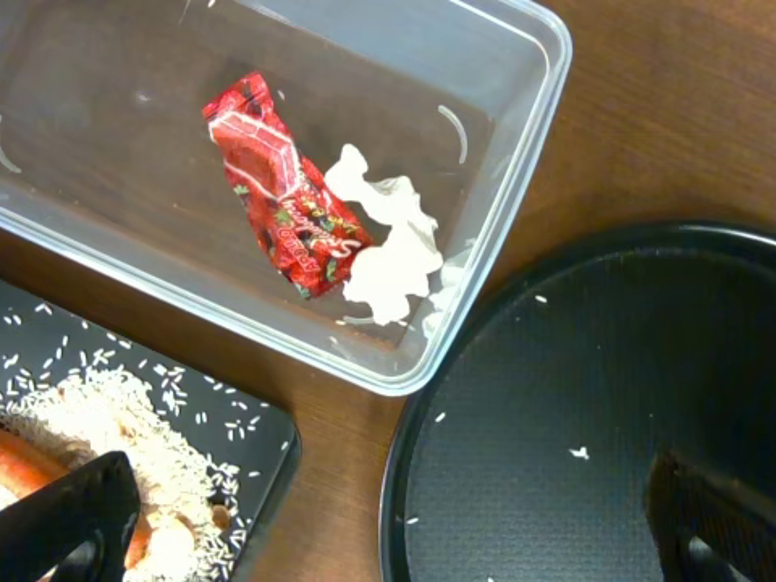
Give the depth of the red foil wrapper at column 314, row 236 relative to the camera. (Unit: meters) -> 0.312 meters.
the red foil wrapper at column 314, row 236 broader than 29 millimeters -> Yes.
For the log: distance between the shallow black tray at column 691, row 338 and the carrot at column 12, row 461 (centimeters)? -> 40.5 centimeters.
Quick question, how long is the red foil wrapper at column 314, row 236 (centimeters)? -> 12.9 centimeters.
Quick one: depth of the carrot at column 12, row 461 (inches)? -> 11.4 inches.
